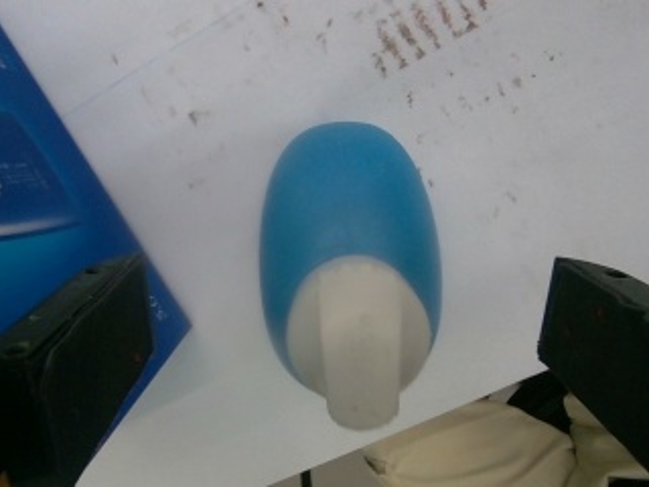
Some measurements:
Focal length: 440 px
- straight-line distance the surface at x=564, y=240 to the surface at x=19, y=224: 31.3 centimetres
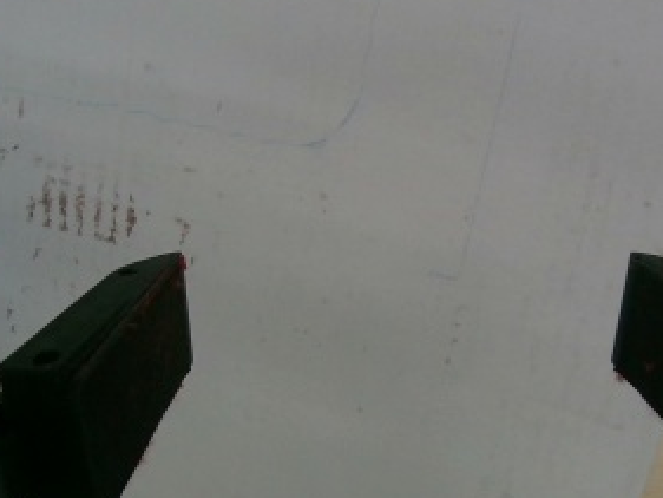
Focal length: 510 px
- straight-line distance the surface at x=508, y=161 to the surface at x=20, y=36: 27.4 centimetres
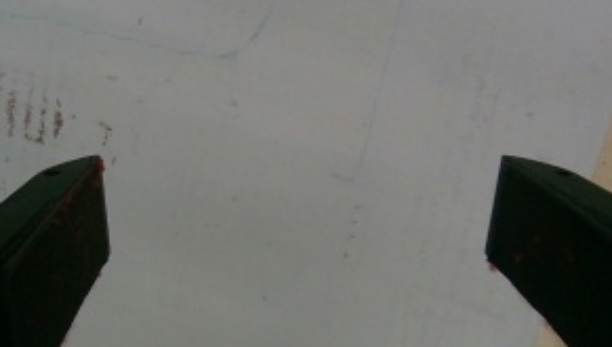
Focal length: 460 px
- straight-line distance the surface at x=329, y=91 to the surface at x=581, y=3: 13.1 centimetres
